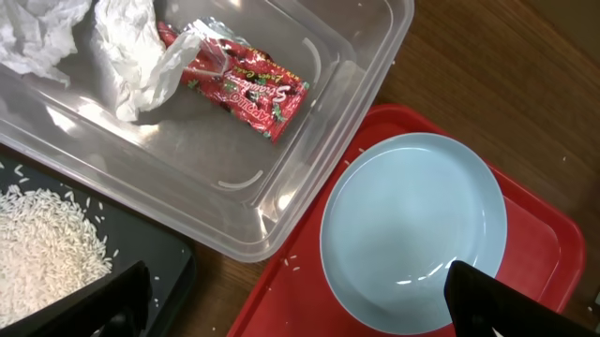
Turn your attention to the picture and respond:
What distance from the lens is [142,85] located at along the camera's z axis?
0.215 m

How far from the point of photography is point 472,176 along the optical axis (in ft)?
0.968

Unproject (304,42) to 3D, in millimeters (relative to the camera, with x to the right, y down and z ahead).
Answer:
(3, -109, 261)

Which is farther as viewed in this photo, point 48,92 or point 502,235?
point 502,235

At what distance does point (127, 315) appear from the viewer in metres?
0.084

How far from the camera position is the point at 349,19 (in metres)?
0.267

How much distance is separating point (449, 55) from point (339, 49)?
11.5 centimetres

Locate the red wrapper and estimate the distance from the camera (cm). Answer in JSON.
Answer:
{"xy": [246, 89], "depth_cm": 23.7}

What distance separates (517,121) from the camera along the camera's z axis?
31.2 cm

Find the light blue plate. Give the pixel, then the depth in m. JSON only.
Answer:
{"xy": [412, 235], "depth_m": 0.294}

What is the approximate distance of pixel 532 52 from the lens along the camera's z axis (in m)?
0.311

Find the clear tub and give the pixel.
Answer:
(309,123)

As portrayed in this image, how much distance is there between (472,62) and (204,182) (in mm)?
281

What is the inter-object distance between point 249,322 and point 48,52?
0.264 meters

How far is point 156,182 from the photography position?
0.251 meters

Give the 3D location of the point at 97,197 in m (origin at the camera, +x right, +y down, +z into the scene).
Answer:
(-0.164, 0.022, 0.243)

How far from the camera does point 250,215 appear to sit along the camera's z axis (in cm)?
26.5

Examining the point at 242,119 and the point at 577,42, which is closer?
the point at 242,119

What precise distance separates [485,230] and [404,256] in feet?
0.287

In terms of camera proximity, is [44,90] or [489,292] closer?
[489,292]
